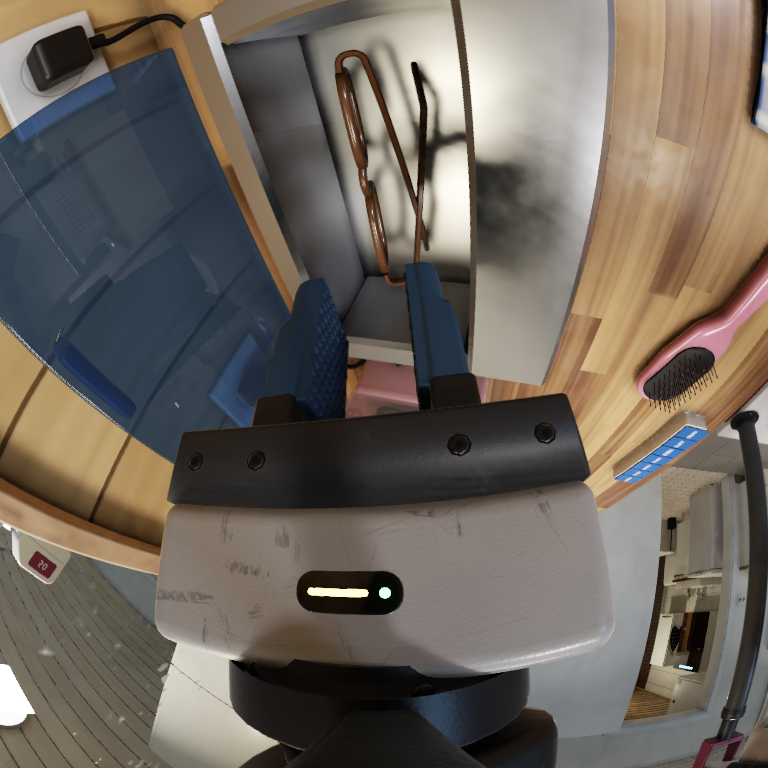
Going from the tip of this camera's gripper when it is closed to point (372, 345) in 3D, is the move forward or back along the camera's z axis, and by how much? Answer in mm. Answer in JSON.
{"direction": "forward", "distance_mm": 71}

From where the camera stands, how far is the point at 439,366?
0.269 feet

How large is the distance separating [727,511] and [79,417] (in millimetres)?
3628

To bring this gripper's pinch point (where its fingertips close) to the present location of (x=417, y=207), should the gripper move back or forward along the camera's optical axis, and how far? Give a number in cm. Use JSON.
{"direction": "forward", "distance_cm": 2.6}

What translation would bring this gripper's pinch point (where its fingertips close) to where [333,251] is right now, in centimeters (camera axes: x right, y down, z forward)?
(-2.6, -5.0, 6.0)

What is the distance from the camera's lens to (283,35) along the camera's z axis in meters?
0.085

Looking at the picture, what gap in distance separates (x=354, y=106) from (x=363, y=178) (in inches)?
1.77

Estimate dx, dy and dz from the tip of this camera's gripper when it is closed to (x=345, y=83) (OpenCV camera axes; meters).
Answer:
(-0.012, -0.095, -0.030)

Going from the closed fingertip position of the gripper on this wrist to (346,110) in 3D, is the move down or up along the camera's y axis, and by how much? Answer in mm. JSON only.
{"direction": "up", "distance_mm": 84}

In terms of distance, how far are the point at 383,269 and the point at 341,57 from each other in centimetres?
11.6

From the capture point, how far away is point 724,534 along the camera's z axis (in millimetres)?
1554

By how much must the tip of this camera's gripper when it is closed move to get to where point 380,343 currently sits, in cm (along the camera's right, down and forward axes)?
(0.2, 0.6, 6.9)

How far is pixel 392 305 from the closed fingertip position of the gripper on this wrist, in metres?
0.088

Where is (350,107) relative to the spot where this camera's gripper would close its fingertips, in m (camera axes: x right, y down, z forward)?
(-0.010, -0.086, -0.022)

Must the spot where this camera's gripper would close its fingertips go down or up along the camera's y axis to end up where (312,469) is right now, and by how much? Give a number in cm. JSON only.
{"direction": "down", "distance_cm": 4.7}

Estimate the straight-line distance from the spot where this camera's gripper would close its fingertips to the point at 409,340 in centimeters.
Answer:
6.8

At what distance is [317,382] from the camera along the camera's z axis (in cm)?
9.6

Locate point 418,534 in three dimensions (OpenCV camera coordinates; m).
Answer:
(0.006, 0.026, 0.054)

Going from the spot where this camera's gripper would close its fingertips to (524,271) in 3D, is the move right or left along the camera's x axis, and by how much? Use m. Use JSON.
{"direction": "right", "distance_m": 0.061}

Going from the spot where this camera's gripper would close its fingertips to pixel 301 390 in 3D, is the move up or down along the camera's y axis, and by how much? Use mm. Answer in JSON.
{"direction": "down", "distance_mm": 31}
